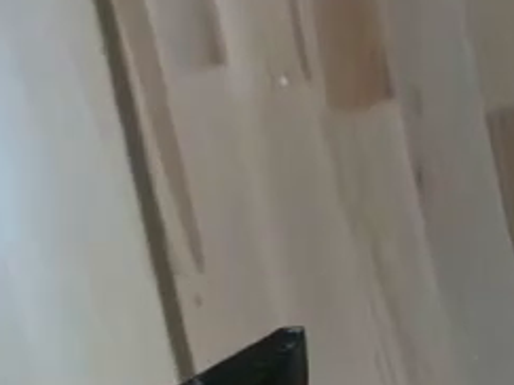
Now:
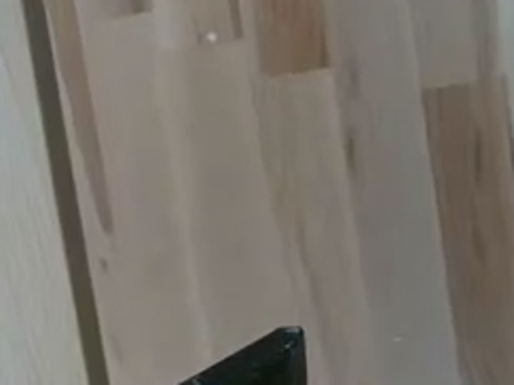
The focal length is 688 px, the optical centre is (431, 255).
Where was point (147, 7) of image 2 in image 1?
[223, 59]
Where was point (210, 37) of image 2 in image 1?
[282, 80]
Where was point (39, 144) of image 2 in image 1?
[132, 199]
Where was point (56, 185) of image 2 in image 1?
[149, 234]
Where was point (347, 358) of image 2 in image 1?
[430, 378]
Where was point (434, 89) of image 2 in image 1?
[497, 110]
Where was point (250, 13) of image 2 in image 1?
[317, 55]
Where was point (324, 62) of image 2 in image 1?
[389, 93]
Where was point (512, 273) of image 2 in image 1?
out of view
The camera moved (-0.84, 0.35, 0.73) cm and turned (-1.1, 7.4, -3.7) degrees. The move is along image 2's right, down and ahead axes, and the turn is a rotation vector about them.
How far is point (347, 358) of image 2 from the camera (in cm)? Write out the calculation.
In image 1: (430, 378)
Lens distortion: small
With the camera's turn undone = (430, 378) rotated by (1.1, -7.4, 3.7) degrees = (333, 362)
Disparity in x = 333 - 347 = -14 px
Pixels from centre = 333 - 431 = -98 px
Depth = (focal length × move right - pixels from centre × move ahead) / disparity = (688 × (-0.84) - (-98) × 0.73) / (-14) = (-577.92 - (-71.54)) / (-14) = -506.38 / (-14) = 36.2 cm
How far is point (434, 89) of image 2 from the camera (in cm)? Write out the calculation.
In image 1: (497, 110)
Lens distortion: small
With the camera's turn undone = (497, 110) rotated by (1.1, -7.4, 3.7) degrees = (418, 99)
Disparity in x = 418 - 434 = -16 px
Pixels from centre = 418 - 431 = -13 px
Depth = (focal length × move right - pixels from centre × move ahead) / disparity = (688 × (-0.84) - (-13) × 0.73) / (-16) = (-577.92 - (-9.49)) / (-16) = -568.43 / (-16) = 35.5 cm
